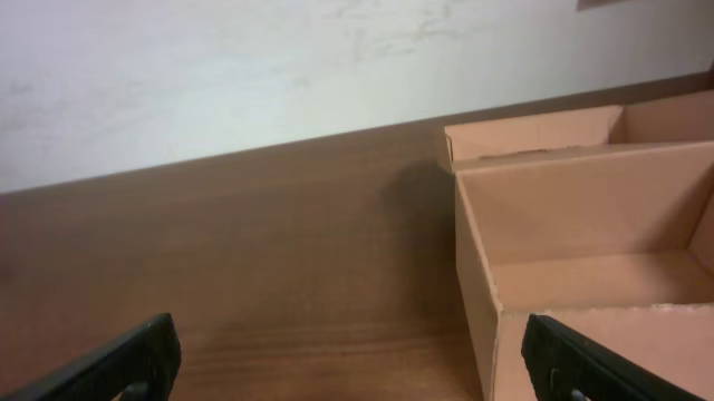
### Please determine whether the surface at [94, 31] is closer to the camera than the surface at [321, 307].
no

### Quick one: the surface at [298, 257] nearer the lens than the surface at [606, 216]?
no

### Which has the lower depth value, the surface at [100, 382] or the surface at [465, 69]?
surface at [100, 382]

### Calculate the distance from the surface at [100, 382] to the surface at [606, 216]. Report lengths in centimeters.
33.6

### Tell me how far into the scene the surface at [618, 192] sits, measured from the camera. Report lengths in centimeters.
27.7

